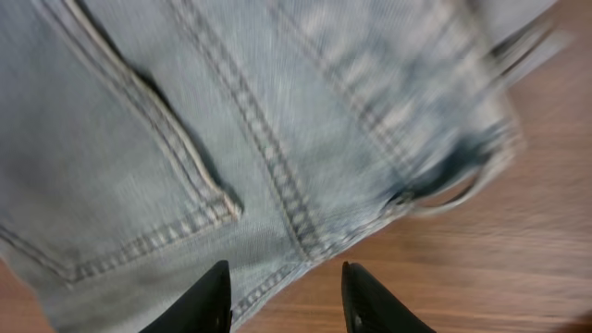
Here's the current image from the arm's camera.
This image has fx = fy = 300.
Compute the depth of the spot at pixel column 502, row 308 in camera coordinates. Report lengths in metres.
0.166
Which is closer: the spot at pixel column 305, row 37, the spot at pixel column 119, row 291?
spot at pixel column 305, row 37
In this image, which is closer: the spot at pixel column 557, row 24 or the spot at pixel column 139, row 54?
spot at pixel column 557, row 24
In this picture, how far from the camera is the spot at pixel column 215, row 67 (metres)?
0.150
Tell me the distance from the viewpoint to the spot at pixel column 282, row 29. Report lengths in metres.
0.140
